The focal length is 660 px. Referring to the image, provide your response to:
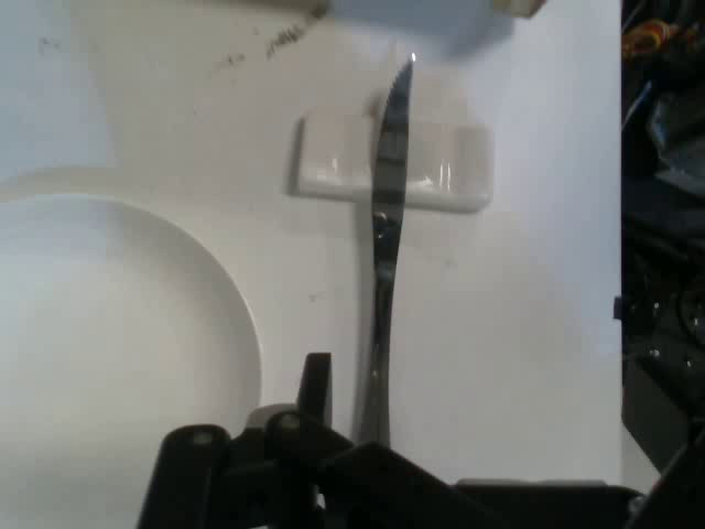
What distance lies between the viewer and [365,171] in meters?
0.343

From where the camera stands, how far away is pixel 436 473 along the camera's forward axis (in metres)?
0.349

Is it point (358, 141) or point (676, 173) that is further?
point (676, 173)

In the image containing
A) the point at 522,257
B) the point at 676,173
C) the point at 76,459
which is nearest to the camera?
the point at 76,459

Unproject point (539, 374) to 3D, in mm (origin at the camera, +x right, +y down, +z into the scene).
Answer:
(100, 60, 361)

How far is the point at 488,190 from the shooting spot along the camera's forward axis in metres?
0.350

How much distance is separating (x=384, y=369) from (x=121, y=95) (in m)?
0.199

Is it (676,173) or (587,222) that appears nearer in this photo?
(587,222)

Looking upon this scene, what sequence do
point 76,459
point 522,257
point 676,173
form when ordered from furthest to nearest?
point 676,173 → point 522,257 → point 76,459

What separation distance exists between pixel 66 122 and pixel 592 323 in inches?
11.76

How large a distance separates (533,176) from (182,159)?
0.628 ft

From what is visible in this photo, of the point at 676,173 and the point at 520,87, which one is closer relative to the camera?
the point at 520,87

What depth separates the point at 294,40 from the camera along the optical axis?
36.6 centimetres

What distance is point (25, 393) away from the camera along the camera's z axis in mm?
324

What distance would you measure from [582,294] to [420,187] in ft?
0.360

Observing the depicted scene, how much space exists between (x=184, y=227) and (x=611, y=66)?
258 millimetres

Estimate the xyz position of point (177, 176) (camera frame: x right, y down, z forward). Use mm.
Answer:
(-92, -46, 350)

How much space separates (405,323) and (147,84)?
186 mm

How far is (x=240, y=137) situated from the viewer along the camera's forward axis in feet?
1.167

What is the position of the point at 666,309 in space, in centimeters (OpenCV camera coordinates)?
(34.2, 5.0, 73.3)

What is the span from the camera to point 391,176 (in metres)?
0.341

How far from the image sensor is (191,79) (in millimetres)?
356

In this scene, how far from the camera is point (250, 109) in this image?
1.174 ft
